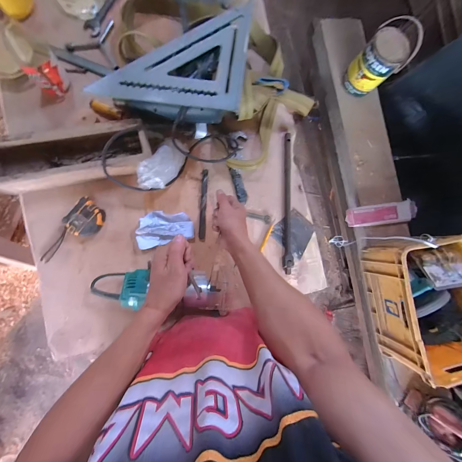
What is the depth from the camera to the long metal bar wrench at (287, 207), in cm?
59.7
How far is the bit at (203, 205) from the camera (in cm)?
56.6
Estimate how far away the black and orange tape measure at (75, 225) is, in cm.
50.4
